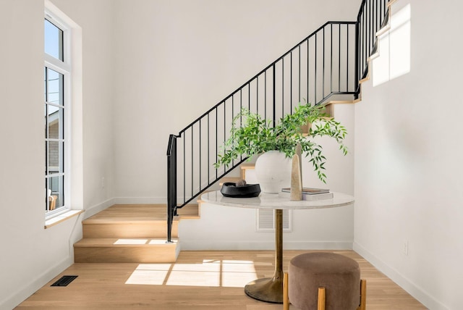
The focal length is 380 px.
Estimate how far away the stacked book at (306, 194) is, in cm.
254.1
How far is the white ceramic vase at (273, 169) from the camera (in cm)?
275.8
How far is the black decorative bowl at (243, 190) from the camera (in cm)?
266.3
